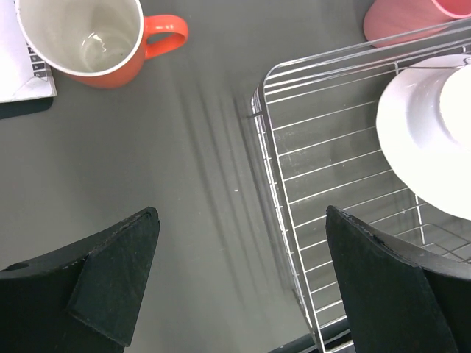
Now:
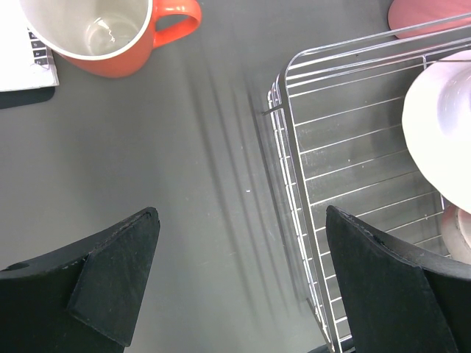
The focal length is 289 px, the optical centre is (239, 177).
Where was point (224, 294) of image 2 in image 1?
[215, 287]
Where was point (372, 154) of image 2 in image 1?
[351, 153]
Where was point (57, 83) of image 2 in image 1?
[55, 93]
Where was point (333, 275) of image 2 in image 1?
[313, 268]
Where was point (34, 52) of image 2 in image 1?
[34, 65]
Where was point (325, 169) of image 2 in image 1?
[307, 169]
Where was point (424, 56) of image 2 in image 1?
[396, 63]
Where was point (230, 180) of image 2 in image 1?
[219, 181]
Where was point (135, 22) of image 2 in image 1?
[128, 37]
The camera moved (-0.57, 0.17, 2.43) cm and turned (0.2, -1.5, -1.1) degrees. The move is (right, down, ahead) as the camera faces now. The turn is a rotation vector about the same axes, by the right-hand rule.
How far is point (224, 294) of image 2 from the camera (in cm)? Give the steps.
Same point in image 1: (215, 287)
Lens distortion: small
Without the rotation = (215, 287) rotated by (-0.2, 1.5, 1.1) degrees = (220, 288)
Parallax in y = 288 - 294 = -6 px, too small to triangulate
Depth ~ 33.2 cm
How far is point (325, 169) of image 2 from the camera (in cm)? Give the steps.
Same point in image 1: (307, 169)
Lens distortion: small
Without the rotation = (307, 169) rotated by (-0.2, 1.5, 1.1) degrees = (315, 171)
Parallax in x = 315 - 325 = -10 px
Pixels from centre = 315 - 239 = 76 px
Depth = (focal length * move right - pixels from centre * move ahead) / parallax = (289 * (-0.57) - 76 * 2.43) / (-10) = (-164.73 - 184.68) / (-10) = -349.41 / (-10) = 34.9 cm
